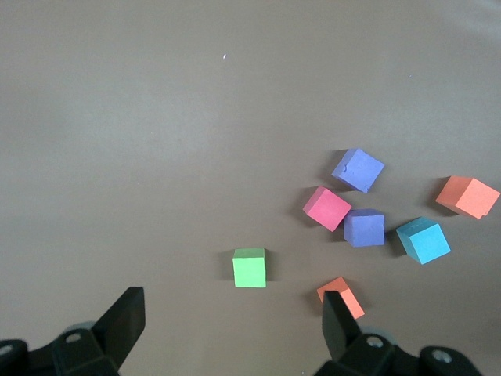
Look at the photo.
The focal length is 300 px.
Question: The green cube is how far from the camera? A rough figure will do.
Answer: 23 inches

Question: 5 inches: is the green cube wider than that? Answer yes or no.
Answer: no

